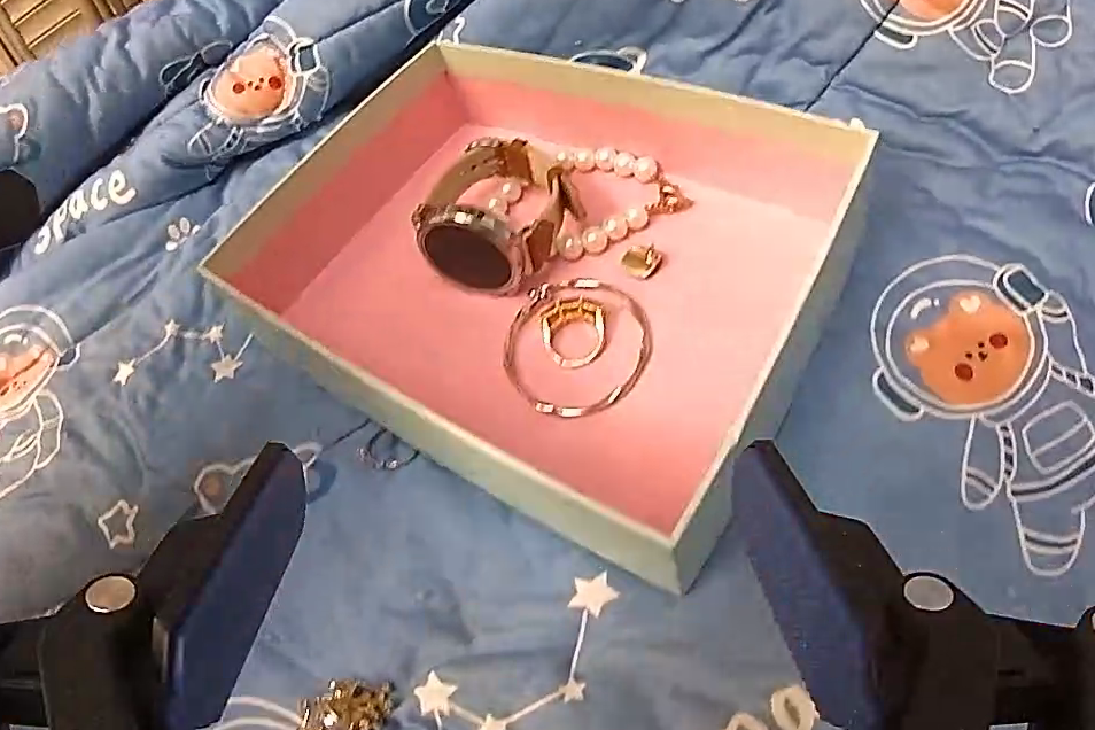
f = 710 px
the watch near (474, 249) width, estimated	6 cm
nearer item, the small glittering charm near (347, 715) vs the watch near (474, 249)	the small glittering charm
